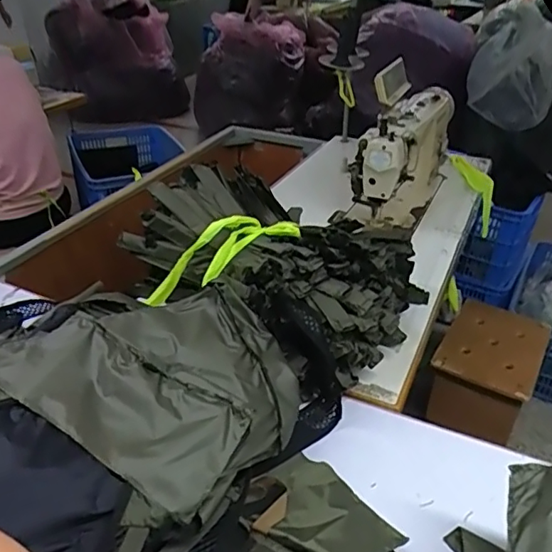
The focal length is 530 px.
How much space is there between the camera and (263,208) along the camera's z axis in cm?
99.2

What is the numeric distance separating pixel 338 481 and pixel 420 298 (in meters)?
0.453

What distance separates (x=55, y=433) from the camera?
0.562 meters

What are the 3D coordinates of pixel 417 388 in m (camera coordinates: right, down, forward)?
(0.393, 0.312, 1.490)

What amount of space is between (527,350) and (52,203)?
4.758ft

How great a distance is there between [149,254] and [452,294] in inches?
35.34

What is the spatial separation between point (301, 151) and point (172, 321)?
49.72 inches

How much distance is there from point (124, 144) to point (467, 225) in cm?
159.9

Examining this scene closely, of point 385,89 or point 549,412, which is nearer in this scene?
point 385,89

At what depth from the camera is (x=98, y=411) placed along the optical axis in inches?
23.69

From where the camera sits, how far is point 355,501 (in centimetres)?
65.4

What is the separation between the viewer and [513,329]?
148.9cm

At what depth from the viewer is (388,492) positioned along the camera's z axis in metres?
0.704

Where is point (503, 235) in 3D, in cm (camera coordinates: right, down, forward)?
(75.0, -13.5, 176.5)

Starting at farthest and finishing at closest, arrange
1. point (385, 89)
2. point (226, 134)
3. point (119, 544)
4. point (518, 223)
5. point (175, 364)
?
point (226, 134), point (518, 223), point (385, 89), point (175, 364), point (119, 544)

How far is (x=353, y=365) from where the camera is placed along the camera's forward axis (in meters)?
0.802

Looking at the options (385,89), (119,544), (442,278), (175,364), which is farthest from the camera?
(385,89)

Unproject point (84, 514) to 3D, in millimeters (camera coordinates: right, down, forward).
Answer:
(-183, 228, 511)

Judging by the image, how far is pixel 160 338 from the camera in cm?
70.3

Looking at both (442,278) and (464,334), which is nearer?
(442,278)

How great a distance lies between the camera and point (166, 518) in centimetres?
54.1

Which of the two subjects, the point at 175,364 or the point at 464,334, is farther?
the point at 464,334

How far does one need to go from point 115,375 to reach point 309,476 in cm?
28.0
